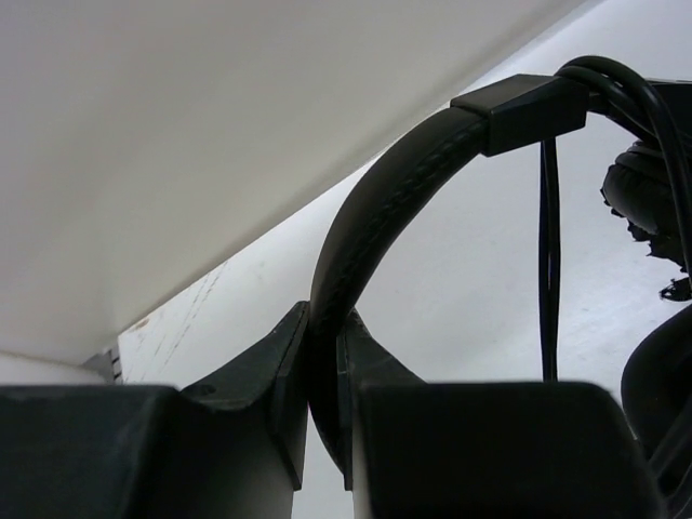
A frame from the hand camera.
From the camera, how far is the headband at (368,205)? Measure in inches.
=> 4 in from the camera.
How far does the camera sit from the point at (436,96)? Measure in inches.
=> Close to 24 in.
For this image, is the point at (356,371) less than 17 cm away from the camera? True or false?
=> true
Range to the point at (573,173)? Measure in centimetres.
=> Approximately 49 cm.
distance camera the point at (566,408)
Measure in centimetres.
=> I'd estimate 3 cm.
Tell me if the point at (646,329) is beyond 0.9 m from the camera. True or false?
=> false
